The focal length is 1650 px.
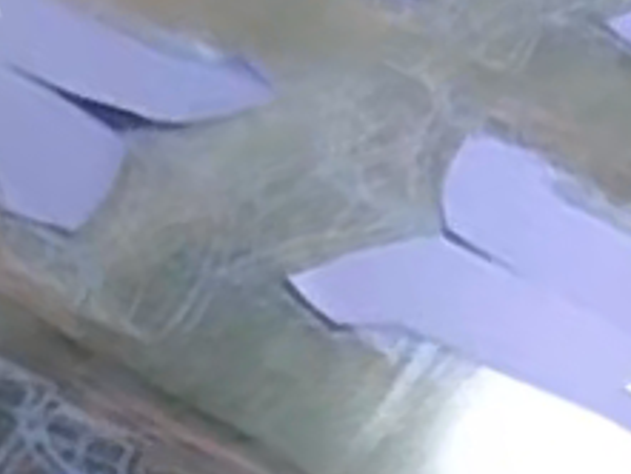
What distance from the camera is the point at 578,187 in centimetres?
124.6

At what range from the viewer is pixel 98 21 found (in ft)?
4.342

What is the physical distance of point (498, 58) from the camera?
1.374 meters

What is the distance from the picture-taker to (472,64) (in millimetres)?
1362

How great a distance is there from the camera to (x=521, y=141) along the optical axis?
50.48 inches

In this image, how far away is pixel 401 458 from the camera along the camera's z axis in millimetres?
1009

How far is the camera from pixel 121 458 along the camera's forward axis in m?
0.972

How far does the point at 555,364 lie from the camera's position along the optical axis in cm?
109.2

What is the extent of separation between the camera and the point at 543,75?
1.364 meters
